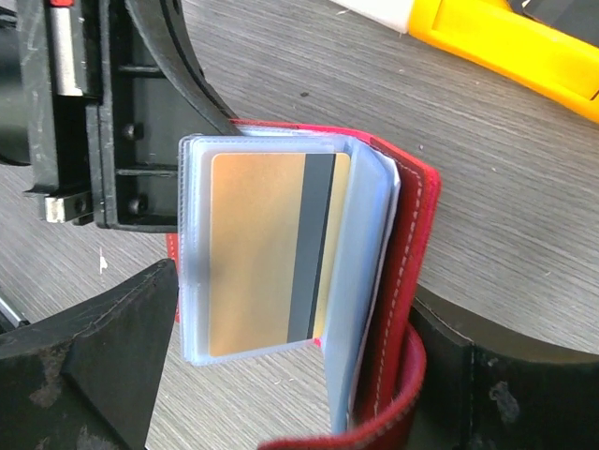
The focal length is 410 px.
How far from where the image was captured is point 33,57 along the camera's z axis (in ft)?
0.43

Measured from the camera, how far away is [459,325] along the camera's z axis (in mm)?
89

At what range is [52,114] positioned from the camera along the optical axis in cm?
13.6

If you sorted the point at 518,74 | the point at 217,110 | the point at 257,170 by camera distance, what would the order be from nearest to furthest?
the point at 257,170
the point at 217,110
the point at 518,74

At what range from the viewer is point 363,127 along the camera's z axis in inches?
10.90

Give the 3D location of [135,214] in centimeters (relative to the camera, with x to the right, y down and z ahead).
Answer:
(-6.6, -0.4, 16.0)

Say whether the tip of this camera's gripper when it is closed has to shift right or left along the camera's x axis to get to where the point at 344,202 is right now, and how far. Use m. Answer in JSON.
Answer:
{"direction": "right", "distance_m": 0.024}

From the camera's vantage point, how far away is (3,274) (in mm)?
405

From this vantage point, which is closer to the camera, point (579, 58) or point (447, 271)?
point (579, 58)

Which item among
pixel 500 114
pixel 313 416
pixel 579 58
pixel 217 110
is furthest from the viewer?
pixel 313 416

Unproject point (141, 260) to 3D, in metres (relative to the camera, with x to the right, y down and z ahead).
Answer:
(-0.134, 0.030, 0.338)

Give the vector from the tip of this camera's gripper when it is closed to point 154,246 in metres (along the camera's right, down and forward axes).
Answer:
(-0.112, 0.000, 0.185)

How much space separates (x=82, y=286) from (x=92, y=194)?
0.817 ft

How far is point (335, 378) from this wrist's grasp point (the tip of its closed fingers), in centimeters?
4.5

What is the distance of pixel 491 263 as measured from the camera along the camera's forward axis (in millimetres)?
241

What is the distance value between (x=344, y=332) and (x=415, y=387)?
35 mm

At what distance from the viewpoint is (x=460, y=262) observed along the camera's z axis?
0.811 feet

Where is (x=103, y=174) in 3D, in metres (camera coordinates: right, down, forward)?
(-0.074, -0.019, 0.150)

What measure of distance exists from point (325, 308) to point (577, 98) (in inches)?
6.64

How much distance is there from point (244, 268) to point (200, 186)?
3.1 centimetres

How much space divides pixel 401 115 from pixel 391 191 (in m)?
0.19

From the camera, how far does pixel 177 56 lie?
0.479 feet

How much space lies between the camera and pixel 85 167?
155 mm

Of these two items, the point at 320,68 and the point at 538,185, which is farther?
the point at 320,68

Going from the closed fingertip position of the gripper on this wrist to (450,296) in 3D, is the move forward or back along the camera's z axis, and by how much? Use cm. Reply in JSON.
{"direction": "forward", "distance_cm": 9.8}

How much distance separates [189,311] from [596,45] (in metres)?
0.25

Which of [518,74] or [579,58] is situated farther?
[518,74]
